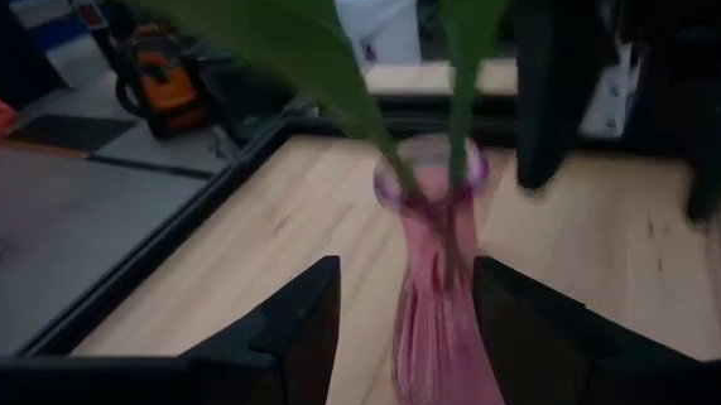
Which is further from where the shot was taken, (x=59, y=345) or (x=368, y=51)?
(x=368, y=51)

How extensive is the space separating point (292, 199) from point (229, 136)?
6.847 feet

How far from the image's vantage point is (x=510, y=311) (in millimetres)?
82

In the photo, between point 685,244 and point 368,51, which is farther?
point 368,51

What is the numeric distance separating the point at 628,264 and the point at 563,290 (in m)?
0.043

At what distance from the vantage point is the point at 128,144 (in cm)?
268.5

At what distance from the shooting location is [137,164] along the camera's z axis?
242.6 cm

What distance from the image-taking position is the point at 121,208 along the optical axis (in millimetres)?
2082

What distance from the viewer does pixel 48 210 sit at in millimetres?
2270

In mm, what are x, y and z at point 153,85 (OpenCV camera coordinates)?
(-1182, -670, 2371)

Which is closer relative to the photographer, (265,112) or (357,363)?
(357,363)

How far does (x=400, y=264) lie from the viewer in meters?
0.283

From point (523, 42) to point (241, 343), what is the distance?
0.120 meters

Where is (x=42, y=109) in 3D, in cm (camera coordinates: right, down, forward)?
(-275.7, -81.0, 362.0)

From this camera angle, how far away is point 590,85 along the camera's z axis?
0.135m

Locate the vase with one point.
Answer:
(434, 293)

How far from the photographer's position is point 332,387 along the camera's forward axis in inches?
8.94

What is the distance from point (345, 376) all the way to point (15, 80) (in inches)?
174.20
